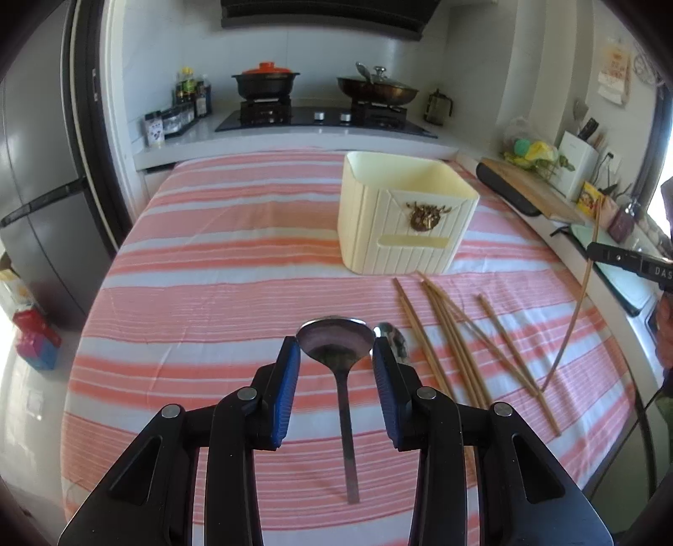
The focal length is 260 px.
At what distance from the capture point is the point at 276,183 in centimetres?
49.8

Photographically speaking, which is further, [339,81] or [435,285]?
[339,81]

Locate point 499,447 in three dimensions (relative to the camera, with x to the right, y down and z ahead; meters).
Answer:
(0.042, 0.043, 0.046)

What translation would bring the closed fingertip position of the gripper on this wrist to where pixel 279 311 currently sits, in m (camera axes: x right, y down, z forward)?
(-0.060, 0.002, 0.153)

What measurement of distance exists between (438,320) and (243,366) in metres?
0.227

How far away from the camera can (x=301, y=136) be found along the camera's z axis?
24.62 inches

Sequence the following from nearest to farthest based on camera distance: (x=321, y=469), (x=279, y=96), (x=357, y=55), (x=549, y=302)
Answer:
(x=321, y=469) < (x=549, y=302) < (x=279, y=96) < (x=357, y=55)

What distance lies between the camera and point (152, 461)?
4.3cm

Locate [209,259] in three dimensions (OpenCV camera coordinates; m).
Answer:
(-0.171, -0.025, 0.328)

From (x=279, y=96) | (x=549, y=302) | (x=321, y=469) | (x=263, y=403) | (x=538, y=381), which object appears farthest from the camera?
(x=279, y=96)

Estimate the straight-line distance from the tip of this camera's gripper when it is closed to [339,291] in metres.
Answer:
0.183

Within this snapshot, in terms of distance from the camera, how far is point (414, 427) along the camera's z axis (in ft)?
0.206

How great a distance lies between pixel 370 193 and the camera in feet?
0.840

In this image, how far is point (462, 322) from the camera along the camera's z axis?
0.293m

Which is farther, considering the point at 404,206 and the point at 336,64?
the point at 336,64

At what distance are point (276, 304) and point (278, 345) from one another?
0.052 metres

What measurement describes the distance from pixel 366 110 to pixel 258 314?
2.837ft

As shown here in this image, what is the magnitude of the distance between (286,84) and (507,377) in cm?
100.0

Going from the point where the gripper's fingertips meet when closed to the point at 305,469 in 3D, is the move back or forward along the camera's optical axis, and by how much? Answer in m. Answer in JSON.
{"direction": "forward", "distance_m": 0.040}

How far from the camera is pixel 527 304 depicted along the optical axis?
0.323 m

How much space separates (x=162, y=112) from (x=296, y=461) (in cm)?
91.9

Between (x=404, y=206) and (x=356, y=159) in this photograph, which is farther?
(x=356, y=159)

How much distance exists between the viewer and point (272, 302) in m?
0.291

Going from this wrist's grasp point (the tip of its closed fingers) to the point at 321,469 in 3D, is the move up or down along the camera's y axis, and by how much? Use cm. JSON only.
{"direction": "down", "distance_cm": 12.3}

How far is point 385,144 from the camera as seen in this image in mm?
685

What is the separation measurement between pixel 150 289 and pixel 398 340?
310mm

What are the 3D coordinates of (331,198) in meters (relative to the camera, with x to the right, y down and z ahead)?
(-0.006, -0.148, 0.469)
